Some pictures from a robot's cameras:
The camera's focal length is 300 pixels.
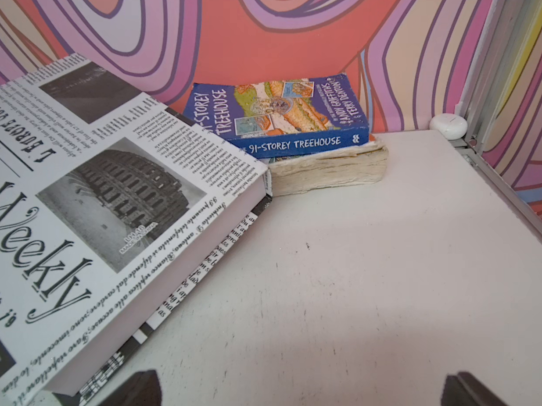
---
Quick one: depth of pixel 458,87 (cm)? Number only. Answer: 39.8
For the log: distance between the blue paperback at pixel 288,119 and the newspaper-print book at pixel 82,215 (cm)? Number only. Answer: 20.5
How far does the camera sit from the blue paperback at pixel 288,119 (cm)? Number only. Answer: 32.7
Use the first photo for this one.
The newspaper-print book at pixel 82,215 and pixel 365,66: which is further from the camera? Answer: pixel 365,66
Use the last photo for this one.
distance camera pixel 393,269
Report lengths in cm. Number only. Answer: 22.5
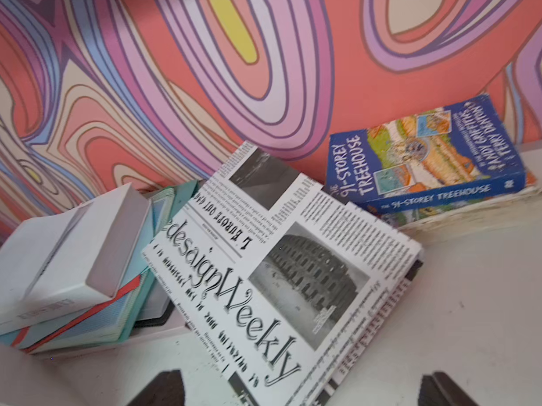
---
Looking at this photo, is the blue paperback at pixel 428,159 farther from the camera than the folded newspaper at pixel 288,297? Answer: yes
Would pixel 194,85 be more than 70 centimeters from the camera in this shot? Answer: no
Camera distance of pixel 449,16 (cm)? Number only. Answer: 30.9
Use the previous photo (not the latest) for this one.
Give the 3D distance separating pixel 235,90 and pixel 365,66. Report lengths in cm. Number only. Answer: 17.4
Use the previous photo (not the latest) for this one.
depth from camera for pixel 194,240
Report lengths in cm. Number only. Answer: 19.8
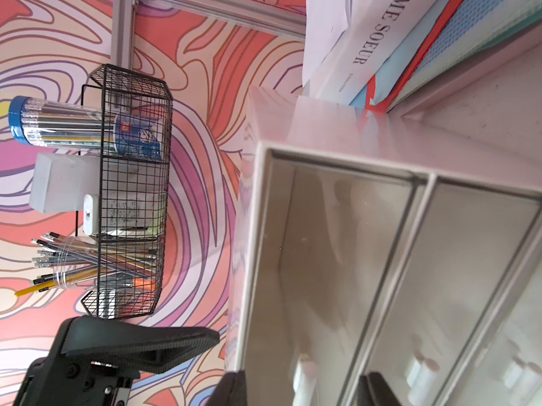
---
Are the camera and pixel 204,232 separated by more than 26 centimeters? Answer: yes
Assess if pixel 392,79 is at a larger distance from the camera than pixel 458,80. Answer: yes
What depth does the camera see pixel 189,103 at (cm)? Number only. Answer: 63.9
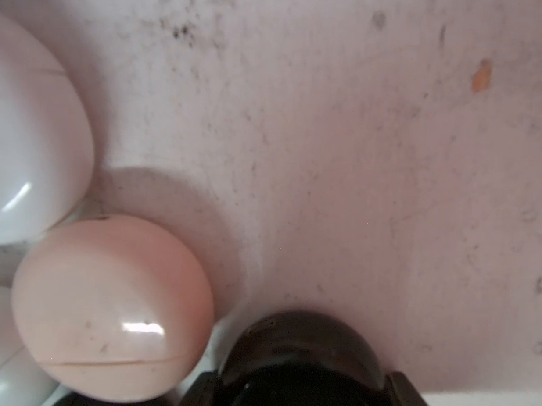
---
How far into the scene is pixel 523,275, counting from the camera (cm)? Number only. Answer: 7.4
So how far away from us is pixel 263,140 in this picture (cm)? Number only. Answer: 7.6
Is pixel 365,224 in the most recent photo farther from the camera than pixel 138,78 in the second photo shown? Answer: no
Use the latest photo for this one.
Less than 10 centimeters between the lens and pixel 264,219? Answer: yes
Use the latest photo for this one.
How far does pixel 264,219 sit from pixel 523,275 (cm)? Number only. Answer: 7.4
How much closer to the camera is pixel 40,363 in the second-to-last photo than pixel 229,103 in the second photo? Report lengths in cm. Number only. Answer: 24.7
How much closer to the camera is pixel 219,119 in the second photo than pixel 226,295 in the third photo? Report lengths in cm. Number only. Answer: 21.1
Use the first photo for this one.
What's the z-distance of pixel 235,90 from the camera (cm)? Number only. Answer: 39.7
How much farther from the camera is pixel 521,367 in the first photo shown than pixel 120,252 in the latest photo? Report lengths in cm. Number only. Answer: 8.8
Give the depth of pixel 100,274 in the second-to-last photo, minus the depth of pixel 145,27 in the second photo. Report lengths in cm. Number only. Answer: 9.8
